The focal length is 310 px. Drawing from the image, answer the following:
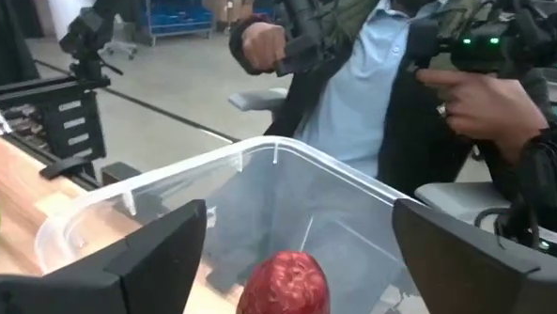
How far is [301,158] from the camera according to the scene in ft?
0.827

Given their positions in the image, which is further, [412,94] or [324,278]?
[412,94]

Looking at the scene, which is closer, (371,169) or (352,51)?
(352,51)

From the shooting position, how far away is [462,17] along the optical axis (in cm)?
46.1

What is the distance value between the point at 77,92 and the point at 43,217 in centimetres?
43.8

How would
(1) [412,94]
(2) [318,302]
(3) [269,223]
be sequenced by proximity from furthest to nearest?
1. (1) [412,94]
2. (3) [269,223]
3. (2) [318,302]

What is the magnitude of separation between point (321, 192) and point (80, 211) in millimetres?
165

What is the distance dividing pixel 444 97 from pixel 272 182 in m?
0.295

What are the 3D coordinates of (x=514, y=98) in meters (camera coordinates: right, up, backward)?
(0.284, 0.071, -0.364)

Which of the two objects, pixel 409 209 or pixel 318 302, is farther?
pixel 318 302

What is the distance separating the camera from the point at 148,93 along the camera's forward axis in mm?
3039

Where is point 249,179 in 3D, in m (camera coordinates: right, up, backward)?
(-0.025, -0.019, -0.258)

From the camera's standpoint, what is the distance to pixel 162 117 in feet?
8.525

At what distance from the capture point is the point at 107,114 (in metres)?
2.538

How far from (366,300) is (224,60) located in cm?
459.7

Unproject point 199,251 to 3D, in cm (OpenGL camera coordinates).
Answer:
(-2.5, -3.0, -9.7)

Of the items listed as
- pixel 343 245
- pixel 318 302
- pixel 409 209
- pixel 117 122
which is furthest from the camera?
pixel 117 122

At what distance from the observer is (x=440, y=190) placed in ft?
2.034

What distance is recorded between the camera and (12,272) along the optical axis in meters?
0.288

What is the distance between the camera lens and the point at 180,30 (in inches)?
190.80

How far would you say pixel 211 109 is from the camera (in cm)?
285.7

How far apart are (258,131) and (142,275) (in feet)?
8.240

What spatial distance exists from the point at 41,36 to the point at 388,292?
4949 mm
